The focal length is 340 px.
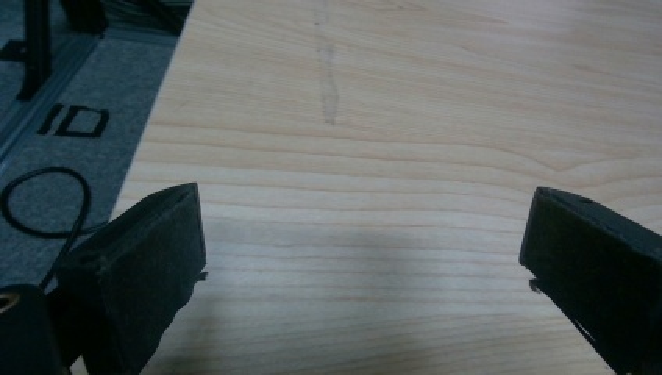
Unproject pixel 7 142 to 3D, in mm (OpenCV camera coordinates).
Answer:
(-844, -117, 877)

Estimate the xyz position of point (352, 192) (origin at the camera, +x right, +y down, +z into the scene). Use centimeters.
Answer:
(0.9, 0.2, 14.6)

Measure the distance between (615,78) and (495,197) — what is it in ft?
0.586

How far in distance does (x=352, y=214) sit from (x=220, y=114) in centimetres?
8.2

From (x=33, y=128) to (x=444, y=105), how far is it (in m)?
1.137

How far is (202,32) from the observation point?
0.198 meters

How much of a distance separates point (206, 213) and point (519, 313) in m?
0.127

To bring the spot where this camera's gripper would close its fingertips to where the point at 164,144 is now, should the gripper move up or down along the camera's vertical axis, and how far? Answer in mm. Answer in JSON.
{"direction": "up", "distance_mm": 27}

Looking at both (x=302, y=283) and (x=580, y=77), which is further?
(x=580, y=77)

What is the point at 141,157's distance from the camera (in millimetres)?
144

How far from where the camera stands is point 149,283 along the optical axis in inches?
2.61

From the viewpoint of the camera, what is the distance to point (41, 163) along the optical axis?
2.811 feet

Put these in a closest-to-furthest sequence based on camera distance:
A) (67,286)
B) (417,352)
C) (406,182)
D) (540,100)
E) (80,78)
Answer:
(67,286) → (417,352) → (406,182) → (540,100) → (80,78)

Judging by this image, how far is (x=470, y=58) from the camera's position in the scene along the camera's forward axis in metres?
0.231

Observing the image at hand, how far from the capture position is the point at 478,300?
4.99 inches

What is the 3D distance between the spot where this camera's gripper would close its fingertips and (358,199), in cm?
3.1

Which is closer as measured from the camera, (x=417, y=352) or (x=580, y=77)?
(x=417, y=352)

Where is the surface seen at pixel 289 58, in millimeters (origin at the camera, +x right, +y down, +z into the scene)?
(-24, -75, 197)

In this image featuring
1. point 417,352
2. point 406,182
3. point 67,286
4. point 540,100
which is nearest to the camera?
point 67,286

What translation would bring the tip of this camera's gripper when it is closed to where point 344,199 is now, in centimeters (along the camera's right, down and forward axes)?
(-0.4, -0.3, 2.9)

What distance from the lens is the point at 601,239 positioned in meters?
0.068

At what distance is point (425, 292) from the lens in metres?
0.123

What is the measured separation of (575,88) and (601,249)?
0.212m

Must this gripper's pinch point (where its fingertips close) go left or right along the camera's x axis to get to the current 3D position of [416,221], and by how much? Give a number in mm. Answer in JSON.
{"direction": "right", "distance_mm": 27}

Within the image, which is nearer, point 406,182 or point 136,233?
point 136,233

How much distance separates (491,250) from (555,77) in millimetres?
164

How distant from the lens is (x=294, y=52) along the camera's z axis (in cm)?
20.2
